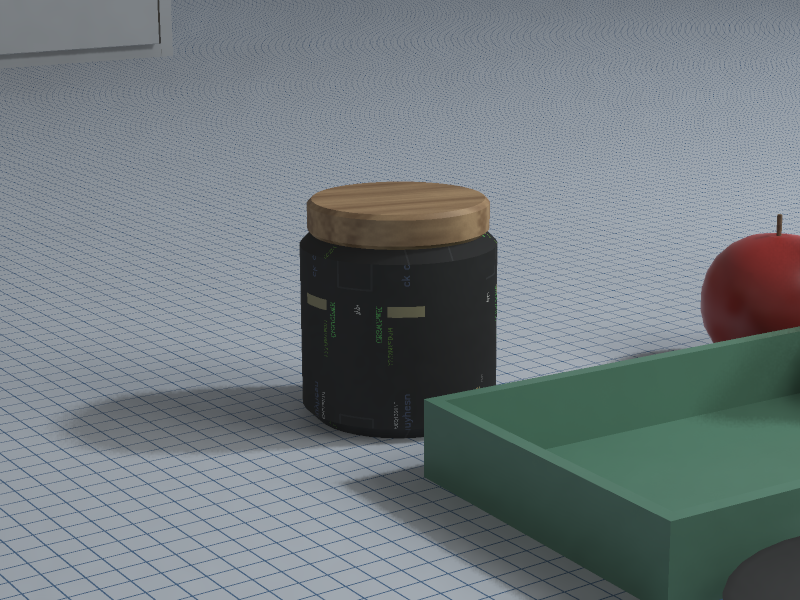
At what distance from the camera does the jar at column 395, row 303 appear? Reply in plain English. 0.691m.
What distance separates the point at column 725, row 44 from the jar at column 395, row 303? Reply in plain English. Close to 1.695m.
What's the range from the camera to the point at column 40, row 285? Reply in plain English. Looks like 0.978m.
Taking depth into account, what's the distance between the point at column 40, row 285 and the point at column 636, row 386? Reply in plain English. It's about 0.416m.
